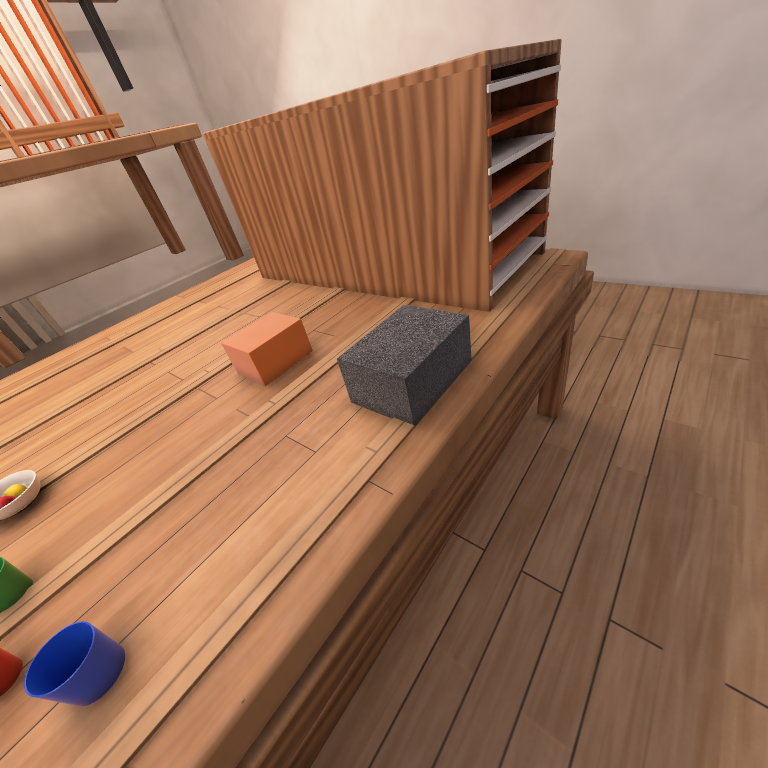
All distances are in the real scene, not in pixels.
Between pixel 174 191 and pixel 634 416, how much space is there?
514.0 cm

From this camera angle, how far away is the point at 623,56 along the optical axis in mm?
2049

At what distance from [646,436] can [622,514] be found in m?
0.456

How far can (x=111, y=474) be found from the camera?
895 mm

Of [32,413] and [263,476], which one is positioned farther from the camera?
[32,413]

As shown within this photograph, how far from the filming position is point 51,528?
793 mm

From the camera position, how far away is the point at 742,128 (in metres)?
1.942

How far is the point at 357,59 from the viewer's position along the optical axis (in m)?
2.937

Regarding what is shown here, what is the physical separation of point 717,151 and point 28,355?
5743 mm

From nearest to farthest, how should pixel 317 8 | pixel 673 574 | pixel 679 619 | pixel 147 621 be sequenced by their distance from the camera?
pixel 147 621, pixel 679 619, pixel 673 574, pixel 317 8

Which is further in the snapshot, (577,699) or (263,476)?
(577,699)

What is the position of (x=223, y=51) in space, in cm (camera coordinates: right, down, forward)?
(-164.1, -340.0, 368.7)

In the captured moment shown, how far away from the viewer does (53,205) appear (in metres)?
2.611

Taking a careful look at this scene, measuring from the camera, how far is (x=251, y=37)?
3.401 meters

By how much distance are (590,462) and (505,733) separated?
1036 mm

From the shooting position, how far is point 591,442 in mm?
1673

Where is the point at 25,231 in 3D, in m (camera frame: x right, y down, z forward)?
(-2.520, -1.072, 2.535)

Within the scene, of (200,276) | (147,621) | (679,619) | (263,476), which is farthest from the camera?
(200,276)

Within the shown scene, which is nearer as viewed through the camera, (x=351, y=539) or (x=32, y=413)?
(x=351, y=539)

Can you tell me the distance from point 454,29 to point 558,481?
2969 mm

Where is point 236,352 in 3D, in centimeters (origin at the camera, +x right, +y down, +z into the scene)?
(-42.9, -9.2, 104.9)

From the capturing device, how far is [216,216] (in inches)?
88.32

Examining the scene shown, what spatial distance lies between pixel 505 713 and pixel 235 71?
533.0 cm
